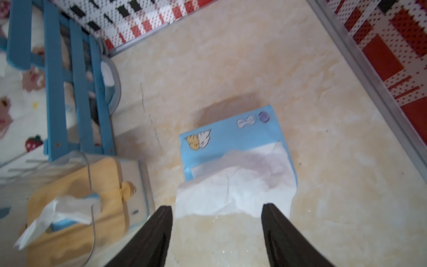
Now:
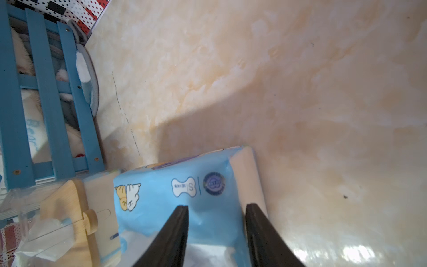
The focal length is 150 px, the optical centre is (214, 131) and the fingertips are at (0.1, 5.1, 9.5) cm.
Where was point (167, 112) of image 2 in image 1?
[193, 117]
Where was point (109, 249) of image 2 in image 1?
[133, 221]
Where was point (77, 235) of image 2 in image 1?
[108, 205]
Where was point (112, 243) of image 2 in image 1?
[134, 217]
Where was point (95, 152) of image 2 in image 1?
[110, 145]
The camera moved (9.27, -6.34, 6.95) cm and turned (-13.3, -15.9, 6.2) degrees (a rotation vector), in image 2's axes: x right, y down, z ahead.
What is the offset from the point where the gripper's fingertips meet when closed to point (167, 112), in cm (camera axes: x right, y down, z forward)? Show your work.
Same point in image 1: (193, 117)
Lens distortion: small
With the camera's turn undone = (193, 117) rotated by (13.3, 15.9, -6.2) degrees = (232, 81)
Parallax in x = 232 - 167 = 65 px
Pixels from centre = 232 - 214 = 18 px
Depth = (focal length * move right - pixels from centre * move ahead) / parallax = (150 * 9.27 - 18 * 6.95) / 65 = (1390.5 - 125.1) / 65 = 1265.4 / 65 = 19.5 cm
Right of the camera: about -6.2 cm
Down from the camera: about -2.3 cm
From the fingertips = (right, down, depth) - fingertips = (-6.2, -2.3, 19.5) - (0.1, 5.1, 9.5) = (-6.3, -7.4, 10.0) cm
Between the fingers? no
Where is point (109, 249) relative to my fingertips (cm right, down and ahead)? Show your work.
Same point in image 1: (133, 221)
Lens distortion: small
With the camera's turn undone = (133, 221) rotated by (13.3, 15.9, -6.2) degrees = (192, 178)
Parallax in x = 192 - 109 = 83 px
Pixels from centre = 192 - 214 = -22 px
Depth = (focal length * move right - pixels from centre * move ahead) / parallax = (150 * 9.27 - (-22) * 6.95) / 83 = (1390.5 - (-152.9)) / 83 = 1543.4 / 83 = 18.6 cm
Right of the camera: about -13.2 cm
Down from the camera: about 13.8 cm
From the fingertips = (right, down, depth) - fingertips = (-13.2, 13.8, 18.6) - (0.1, 5.1, 9.5) = (-13.3, 8.7, 9.1) cm
Between the fingers? no
